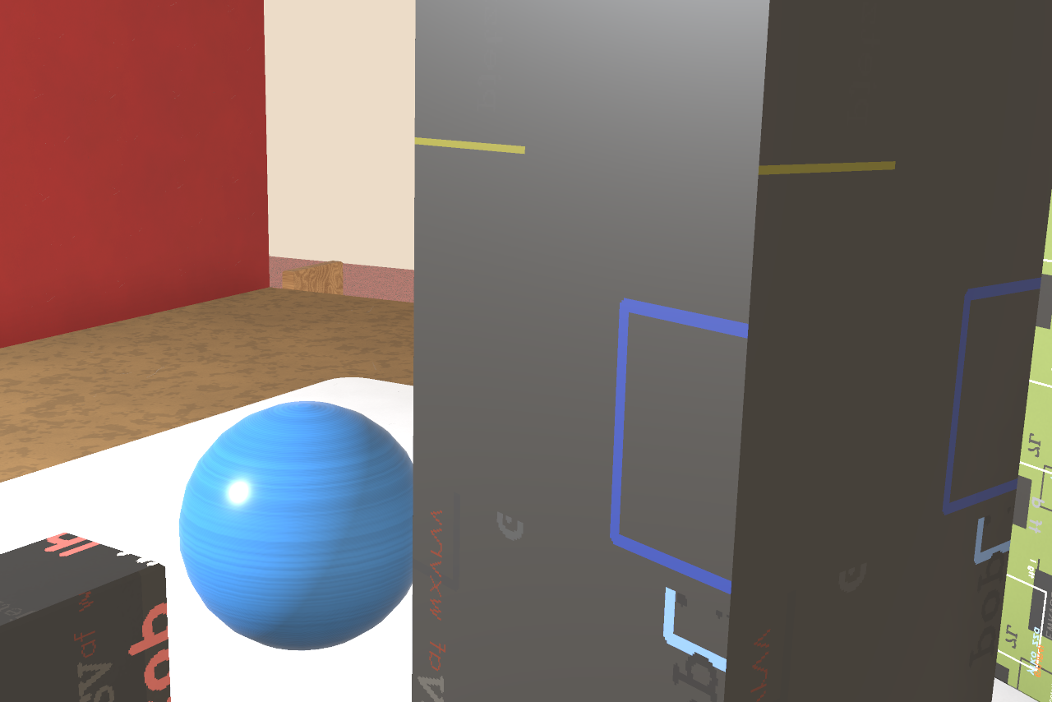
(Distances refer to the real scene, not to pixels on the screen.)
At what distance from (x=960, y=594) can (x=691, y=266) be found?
7.6cm

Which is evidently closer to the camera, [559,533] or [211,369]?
[559,533]

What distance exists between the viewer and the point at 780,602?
0.153 m

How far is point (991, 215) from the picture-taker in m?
0.169

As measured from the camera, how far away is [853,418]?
6.13 inches

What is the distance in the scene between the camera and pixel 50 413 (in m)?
0.586

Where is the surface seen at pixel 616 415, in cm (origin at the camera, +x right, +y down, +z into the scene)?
(1.2, 0.8, 15.7)

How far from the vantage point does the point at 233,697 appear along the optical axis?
319 millimetres

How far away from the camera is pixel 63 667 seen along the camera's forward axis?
0.203m

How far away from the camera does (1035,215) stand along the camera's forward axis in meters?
0.176

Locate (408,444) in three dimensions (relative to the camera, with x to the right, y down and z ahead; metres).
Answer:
(-0.053, 0.042, 0.547)

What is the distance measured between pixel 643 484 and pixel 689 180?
4.0 cm

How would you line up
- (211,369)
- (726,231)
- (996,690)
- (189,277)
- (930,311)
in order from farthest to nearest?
(189,277), (211,369), (996,690), (930,311), (726,231)

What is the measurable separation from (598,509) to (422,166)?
2.36 inches

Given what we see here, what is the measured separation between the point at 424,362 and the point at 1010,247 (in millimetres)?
89

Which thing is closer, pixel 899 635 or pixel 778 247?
pixel 778 247

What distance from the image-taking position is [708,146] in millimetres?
140

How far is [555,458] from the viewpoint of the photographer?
16.8 centimetres

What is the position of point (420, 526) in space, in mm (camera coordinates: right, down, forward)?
(-17, 29, 197)

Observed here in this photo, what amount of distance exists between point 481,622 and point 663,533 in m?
0.045

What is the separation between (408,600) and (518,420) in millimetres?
222

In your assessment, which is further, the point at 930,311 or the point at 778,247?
the point at 930,311

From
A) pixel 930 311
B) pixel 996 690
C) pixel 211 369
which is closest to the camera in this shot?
pixel 930 311
